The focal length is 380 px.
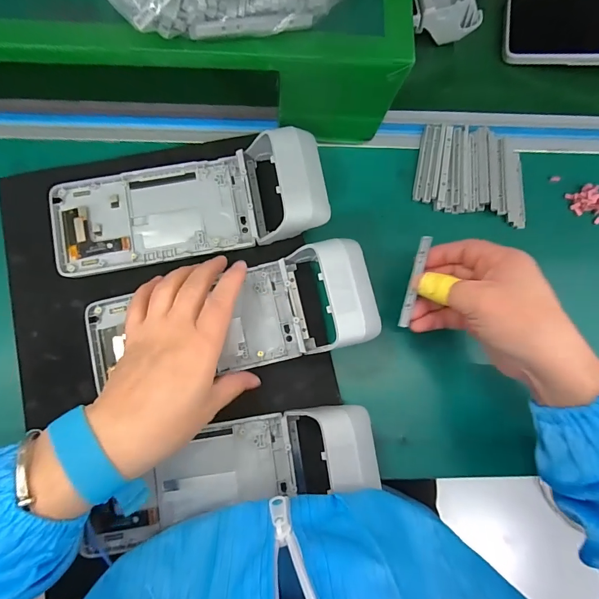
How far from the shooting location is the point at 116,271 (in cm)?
31.7

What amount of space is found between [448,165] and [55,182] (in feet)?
1.136

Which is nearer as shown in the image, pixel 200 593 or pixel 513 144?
pixel 200 593

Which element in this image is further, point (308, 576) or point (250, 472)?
point (250, 472)

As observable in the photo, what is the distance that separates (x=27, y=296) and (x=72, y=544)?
0.643 ft

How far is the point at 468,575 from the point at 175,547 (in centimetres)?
17.1

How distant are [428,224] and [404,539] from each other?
0.845 ft

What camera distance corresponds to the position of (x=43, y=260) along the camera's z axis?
1.020 ft

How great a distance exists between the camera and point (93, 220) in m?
0.319

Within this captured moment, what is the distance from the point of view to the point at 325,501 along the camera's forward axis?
23.3 cm

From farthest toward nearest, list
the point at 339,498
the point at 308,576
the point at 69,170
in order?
the point at 69,170 → the point at 339,498 → the point at 308,576

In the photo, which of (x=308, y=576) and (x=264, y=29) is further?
(x=264, y=29)

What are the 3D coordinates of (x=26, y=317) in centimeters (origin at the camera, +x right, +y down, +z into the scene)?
(-22.5, 1.5, 31.2)

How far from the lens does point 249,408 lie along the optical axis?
30.1 cm

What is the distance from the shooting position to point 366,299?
279 millimetres

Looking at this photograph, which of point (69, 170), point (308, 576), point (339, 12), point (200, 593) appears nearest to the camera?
point (308, 576)

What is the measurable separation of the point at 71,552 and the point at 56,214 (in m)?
0.250

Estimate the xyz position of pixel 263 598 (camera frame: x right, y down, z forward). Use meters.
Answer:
(-0.017, 0.139, 0.177)

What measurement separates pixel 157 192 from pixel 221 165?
60 mm

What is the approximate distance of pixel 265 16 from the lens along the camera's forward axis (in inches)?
9.38

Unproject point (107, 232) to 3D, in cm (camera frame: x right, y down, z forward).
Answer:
(-16.2, -5.7, 32.0)

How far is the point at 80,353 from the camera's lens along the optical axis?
0.314 metres

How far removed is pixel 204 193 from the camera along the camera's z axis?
0.326 meters
